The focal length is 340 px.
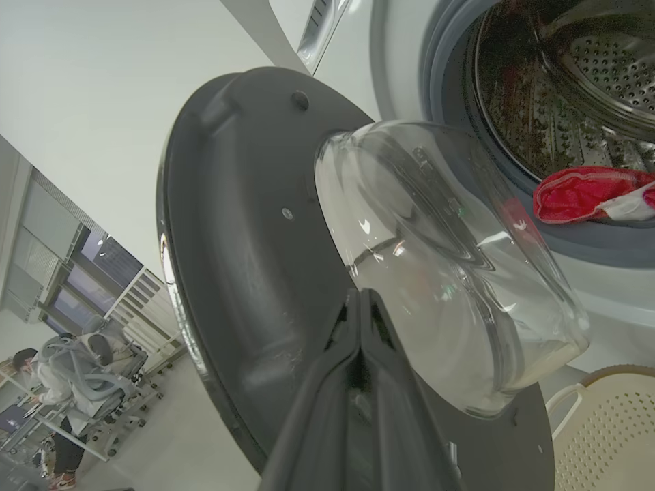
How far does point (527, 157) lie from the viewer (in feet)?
1.399

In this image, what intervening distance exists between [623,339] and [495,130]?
31.4cm

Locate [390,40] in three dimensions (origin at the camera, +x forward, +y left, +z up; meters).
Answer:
(0.337, -0.065, 0.210)

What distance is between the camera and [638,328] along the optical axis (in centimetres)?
35.9

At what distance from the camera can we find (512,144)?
0.427 m

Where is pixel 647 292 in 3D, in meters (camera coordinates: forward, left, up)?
(0.331, -0.342, -0.051)

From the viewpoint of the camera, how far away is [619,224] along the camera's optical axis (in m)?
0.353

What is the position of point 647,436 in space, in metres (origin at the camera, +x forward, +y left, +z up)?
(0.399, -0.419, -0.252)

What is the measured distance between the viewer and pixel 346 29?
0.352 meters

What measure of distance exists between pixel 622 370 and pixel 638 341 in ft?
0.238

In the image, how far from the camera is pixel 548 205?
0.390m

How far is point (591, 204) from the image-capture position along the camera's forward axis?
36.6cm

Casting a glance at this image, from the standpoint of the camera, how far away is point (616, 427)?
40.4 cm

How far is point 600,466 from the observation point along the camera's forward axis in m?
0.400
